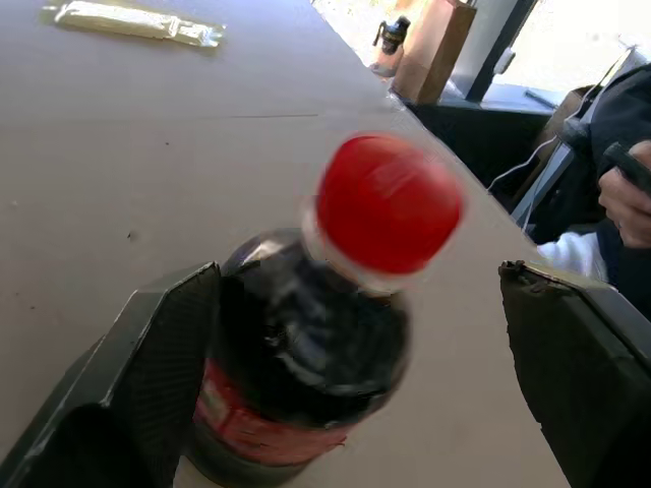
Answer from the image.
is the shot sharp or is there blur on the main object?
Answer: Blurry, looks like motion blur
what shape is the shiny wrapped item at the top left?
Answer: It's long and thin, like a flat stick.
Work out whether the spot at pixel <515, 29> or the spot at pixel <339, 313> is the more distant one.
Answer: It's the spot at pixel <515, 29>.
Can you tell how far the dark cola bottle near <305, 356> is from the camera? I need it in centimeters.
Answer: About 8.8 centimetres from the camera.
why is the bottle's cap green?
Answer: It's not green, it's red
how far apart the spot at pixel <245, 389> and the dark cola bottle near <305, 356>
I need it in centimeters.
Answer: It's about 1.6 centimetres.
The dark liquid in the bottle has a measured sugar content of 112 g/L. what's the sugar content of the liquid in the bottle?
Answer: It's 112 g/L.
